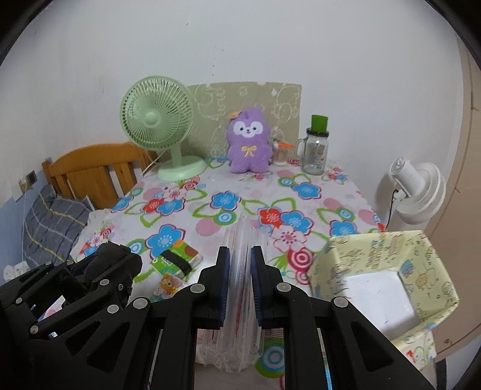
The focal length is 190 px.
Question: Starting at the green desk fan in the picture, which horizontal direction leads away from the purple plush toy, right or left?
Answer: left

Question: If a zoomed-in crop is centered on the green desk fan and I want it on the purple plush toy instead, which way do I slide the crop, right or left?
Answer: right

